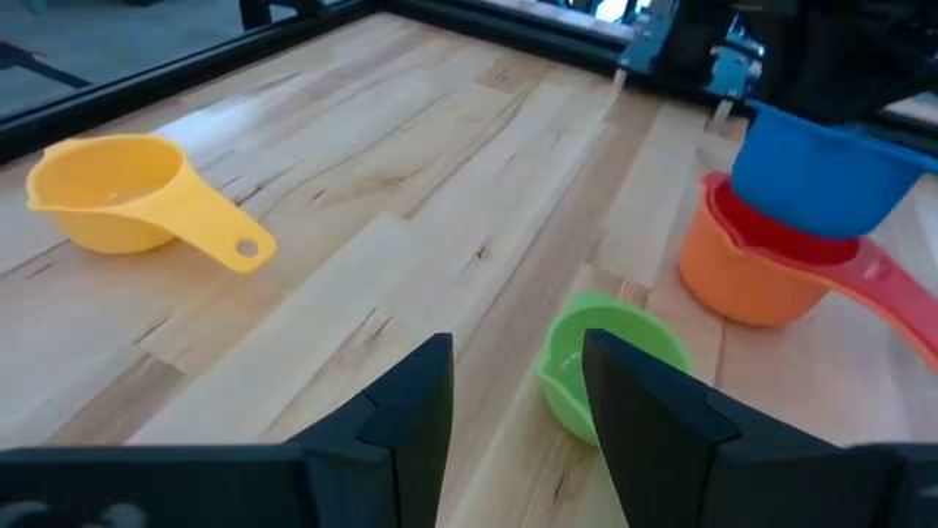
If I want the jaws centered on the green cup at 567,361 vertically in the wrist view, how far up or down do I go, in cm? -> down: 6.7 cm
Are the gripper fingertips closer than 39 cm to the red cup at 762,264? -> yep
gripper to the green cup at 567,361: go left or go right? -> right
How far off is the green cup at 567,361 from whoever took this picture, in cm? -> 23.3 cm
